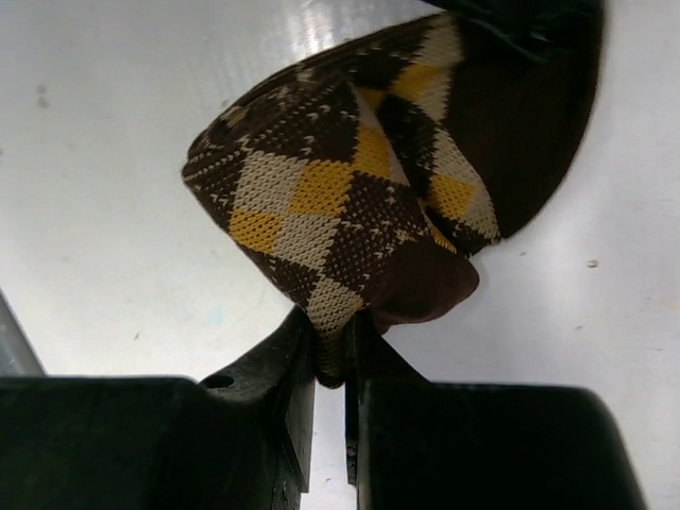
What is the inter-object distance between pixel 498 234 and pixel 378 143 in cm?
5.5

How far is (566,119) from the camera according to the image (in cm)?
12.3

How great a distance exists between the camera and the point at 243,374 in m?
0.078

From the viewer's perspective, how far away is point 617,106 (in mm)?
122

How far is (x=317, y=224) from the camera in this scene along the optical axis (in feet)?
0.344

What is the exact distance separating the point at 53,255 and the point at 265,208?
0.159 m

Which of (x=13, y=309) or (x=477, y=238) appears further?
(x=13, y=309)

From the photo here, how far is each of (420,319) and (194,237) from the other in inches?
4.01

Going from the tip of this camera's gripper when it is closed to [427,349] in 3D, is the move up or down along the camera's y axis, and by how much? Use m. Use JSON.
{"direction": "down", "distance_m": 0.020}

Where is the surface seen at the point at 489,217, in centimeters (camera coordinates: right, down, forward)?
(4.2, -1.1, 12.5)

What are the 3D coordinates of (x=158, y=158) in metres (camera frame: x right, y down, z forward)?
(-0.077, -0.038, 0.167)

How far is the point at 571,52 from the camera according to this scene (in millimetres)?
116

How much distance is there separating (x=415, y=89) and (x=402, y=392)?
10.2 centimetres

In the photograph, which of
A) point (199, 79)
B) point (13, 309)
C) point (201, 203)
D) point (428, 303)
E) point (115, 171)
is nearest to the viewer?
point (201, 203)

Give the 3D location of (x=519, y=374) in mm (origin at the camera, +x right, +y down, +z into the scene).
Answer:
(66, 47, 162)

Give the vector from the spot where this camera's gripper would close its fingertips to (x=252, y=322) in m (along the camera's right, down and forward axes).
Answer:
(-0.038, 0.012, 0.036)

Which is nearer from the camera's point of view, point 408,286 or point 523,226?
point 408,286

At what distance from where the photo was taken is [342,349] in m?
0.093

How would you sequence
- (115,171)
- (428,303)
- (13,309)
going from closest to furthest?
(428,303)
(115,171)
(13,309)

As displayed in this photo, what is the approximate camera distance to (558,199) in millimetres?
136

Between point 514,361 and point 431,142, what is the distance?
0.309 ft

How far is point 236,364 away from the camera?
0.084 metres

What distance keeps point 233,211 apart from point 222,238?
0.073m

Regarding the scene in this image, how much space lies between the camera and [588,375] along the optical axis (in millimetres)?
155

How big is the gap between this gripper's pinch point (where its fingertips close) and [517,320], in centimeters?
6.8

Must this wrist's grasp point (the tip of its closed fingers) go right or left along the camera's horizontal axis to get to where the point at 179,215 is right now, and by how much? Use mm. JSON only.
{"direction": "left", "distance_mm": 66}
